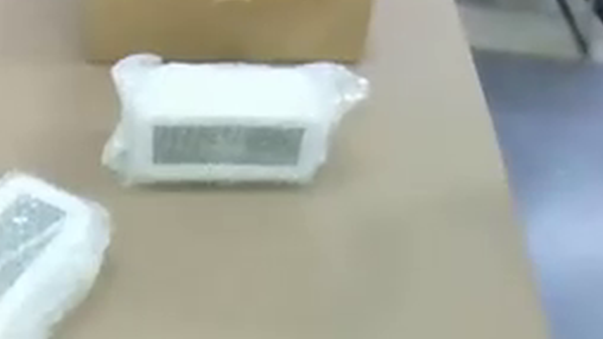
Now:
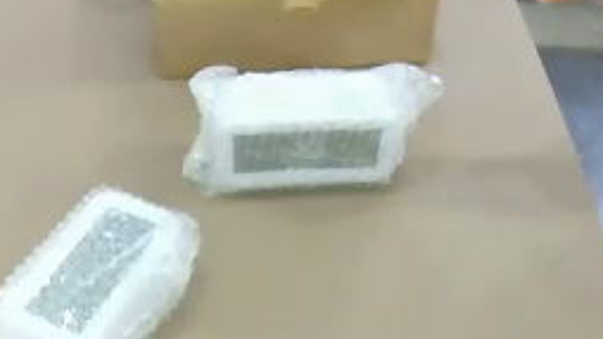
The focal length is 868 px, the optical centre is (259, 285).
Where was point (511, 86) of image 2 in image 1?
[443, 91]
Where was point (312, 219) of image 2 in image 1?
[228, 214]
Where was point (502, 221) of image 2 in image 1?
[422, 227]
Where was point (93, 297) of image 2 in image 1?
out of view
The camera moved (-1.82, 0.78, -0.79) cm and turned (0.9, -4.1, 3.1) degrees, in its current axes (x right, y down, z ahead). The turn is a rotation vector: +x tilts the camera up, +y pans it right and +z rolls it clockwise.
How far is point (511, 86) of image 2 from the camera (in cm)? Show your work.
Same point in image 1: (443, 91)
Lens distortion: too large to triangulate
Estimated depth ~ 73.9 cm
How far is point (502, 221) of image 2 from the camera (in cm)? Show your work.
Same point in image 1: (422, 227)
Lens distortion: too large to triangulate
Estimated depth ~ 64.6 cm
